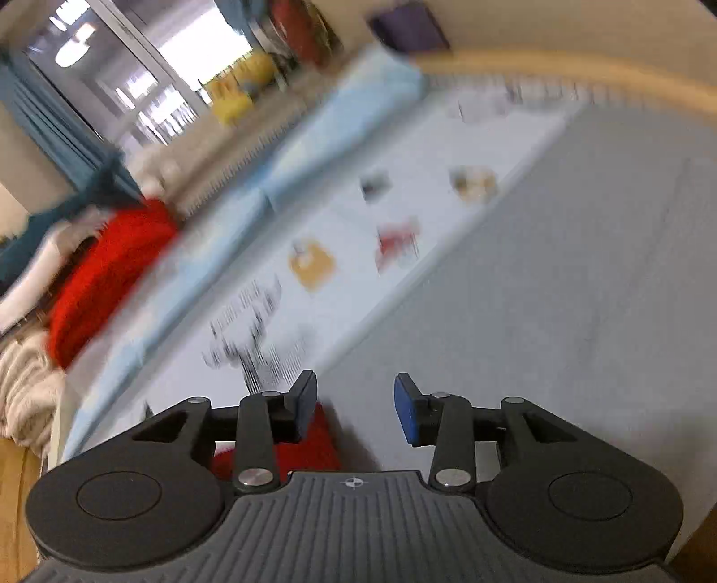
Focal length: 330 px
lens-to-spot at (549,247) distance	30.2 cm.
farther of the light blue strip at (313,143) and the grey cover at (559,291)	The light blue strip.
camera range to the spot at (205,32)	146.4 cm.
